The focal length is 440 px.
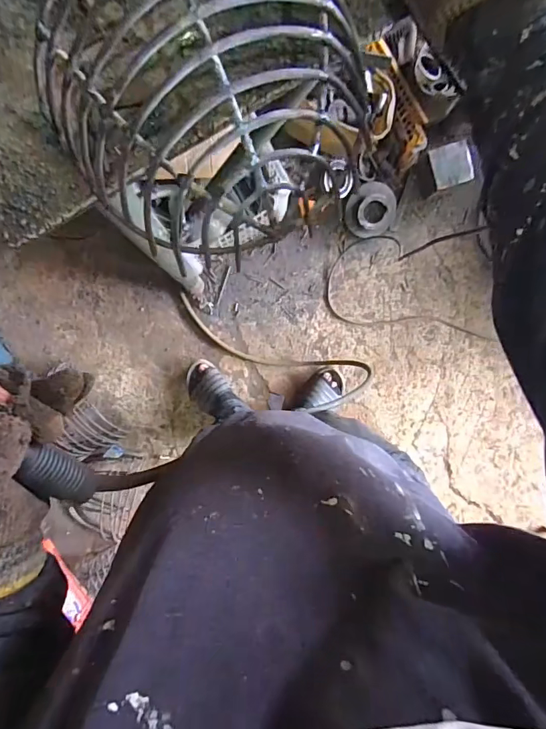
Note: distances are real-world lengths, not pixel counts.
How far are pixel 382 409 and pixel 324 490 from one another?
3.423 ft

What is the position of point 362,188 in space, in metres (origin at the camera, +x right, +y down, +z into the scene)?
(0.227, -0.440, 1.156)

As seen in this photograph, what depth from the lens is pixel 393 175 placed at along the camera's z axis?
3.933 ft

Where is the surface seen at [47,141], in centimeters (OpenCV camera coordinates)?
(-18.2, -17.8, 36.4)

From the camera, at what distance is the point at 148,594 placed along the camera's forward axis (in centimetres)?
21.8

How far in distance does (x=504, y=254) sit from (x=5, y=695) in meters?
0.43

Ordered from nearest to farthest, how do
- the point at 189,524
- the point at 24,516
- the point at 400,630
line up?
1. the point at 400,630
2. the point at 189,524
3. the point at 24,516

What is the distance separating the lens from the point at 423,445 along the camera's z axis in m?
1.29

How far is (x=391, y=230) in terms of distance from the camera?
1231 mm

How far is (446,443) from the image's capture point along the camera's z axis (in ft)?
4.26

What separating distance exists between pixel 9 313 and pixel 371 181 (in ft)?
3.41

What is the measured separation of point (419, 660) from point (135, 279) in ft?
4.08

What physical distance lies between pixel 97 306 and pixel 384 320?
0.81 meters

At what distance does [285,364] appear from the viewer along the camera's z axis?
1.27 meters

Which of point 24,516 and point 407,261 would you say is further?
point 407,261

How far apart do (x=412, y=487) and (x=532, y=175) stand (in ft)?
0.99

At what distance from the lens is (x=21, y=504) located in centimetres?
28.3

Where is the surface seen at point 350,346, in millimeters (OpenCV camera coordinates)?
(222, -49, 1275)

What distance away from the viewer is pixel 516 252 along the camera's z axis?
0.28 meters

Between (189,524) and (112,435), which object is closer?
(189,524)

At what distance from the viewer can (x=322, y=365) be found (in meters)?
1.27

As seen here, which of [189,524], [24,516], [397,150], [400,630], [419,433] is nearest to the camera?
[400,630]

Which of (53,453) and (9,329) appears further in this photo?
(9,329)
